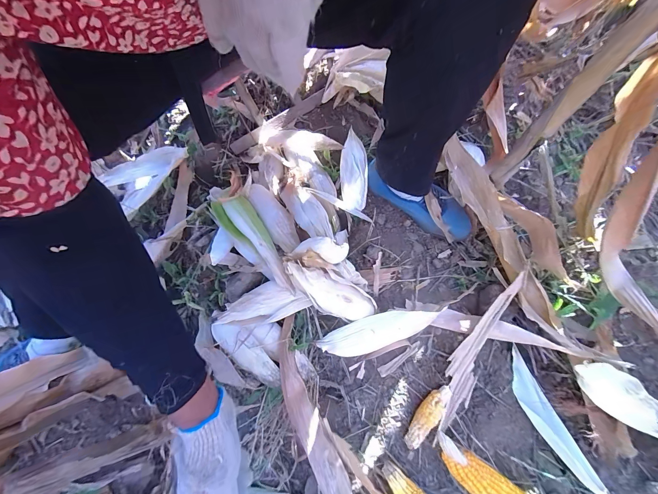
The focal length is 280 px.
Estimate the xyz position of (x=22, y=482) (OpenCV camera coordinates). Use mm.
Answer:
(-301, 231, 274)

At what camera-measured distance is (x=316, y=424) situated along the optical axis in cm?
39.3

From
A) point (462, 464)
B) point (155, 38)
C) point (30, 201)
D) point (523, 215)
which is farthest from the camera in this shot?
point (523, 215)

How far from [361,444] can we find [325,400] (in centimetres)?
9.0

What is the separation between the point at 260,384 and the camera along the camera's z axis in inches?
18.10

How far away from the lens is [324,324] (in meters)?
0.523

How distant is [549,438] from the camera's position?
1.554 ft

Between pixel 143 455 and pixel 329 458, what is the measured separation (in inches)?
15.59

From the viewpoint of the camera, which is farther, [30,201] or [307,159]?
[307,159]

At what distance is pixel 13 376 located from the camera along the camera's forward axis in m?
0.433

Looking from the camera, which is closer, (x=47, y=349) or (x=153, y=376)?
(x=153, y=376)

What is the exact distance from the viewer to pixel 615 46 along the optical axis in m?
0.276

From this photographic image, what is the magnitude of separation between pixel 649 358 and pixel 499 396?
1.013 feet

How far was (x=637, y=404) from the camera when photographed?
0.432m

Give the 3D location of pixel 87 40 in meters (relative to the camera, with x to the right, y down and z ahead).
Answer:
(-0.173, -0.148, 0.200)

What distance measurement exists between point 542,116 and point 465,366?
398mm

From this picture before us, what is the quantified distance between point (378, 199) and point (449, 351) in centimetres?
32.1

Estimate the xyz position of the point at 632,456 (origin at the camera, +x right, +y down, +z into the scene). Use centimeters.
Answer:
(53.1, 36.6, 48.9)

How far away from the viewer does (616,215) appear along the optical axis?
351 mm

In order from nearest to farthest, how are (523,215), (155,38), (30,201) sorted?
1. (30,201)
2. (155,38)
3. (523,215)

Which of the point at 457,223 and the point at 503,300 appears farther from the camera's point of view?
the point at 457,223

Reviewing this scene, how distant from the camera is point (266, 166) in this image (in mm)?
606

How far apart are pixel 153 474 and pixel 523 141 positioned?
2.822 feet
